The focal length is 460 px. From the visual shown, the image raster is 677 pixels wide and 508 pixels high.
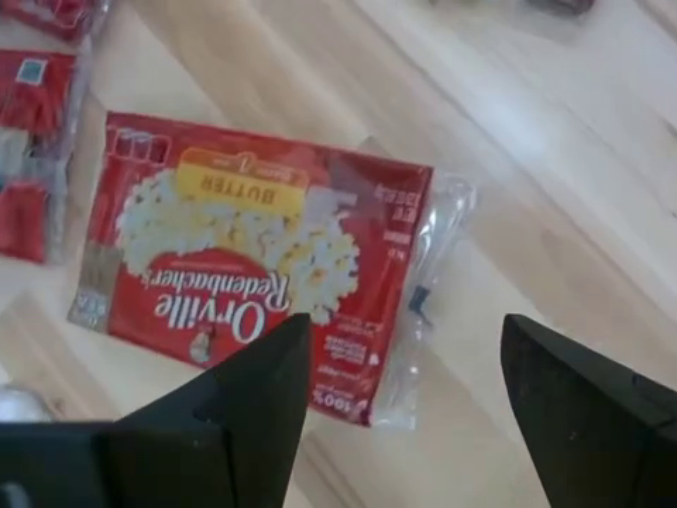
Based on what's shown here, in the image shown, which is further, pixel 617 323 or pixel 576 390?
pixel 617 323

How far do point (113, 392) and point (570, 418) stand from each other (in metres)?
0.224

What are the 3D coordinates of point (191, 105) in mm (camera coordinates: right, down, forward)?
(-73, -74, 231)

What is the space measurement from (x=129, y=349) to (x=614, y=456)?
0.222m

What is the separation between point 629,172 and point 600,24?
2.53 inches

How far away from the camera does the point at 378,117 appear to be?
0.678ft

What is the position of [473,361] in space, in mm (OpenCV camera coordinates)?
(58, 46, 191)

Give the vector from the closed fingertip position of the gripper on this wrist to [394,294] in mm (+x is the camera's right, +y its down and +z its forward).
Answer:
(4, -4, 57)

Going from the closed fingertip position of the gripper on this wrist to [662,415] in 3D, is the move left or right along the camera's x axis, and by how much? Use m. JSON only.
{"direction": "right", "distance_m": 0.027}

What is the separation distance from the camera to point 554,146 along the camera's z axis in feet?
0.615

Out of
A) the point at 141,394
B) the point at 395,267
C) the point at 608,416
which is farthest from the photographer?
the point at 141,394

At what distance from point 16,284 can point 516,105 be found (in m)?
0.267

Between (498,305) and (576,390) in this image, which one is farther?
(498,305)

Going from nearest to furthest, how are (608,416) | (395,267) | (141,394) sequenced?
(608,416)
(395,267)
(141,394)

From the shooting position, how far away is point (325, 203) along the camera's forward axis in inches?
6.92

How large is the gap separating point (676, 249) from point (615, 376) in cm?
13.9

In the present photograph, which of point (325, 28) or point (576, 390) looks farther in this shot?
point (325, 28)

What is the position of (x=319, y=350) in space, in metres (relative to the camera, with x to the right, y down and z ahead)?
(-0.007, 0.036, 0.171)

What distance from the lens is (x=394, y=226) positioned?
0.166 meters

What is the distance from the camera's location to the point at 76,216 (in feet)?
0.795

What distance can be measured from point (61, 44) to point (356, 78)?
0.543ft

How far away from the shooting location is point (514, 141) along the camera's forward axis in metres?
0.192

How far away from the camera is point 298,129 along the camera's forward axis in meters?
0.217

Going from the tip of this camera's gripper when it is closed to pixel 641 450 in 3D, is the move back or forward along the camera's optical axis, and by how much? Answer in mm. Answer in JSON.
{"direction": "back", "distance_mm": 51}

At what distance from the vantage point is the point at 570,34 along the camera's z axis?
0.188 meters

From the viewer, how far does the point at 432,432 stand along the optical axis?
19.4 centimetres

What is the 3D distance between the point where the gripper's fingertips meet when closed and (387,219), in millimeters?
67
